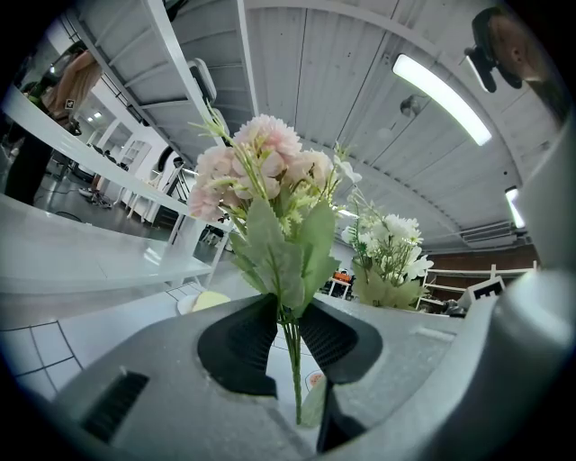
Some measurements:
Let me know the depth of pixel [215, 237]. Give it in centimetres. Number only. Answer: 416.3
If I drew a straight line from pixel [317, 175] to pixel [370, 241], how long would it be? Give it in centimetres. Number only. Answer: 19.9
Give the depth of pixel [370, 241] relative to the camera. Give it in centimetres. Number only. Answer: 23.6
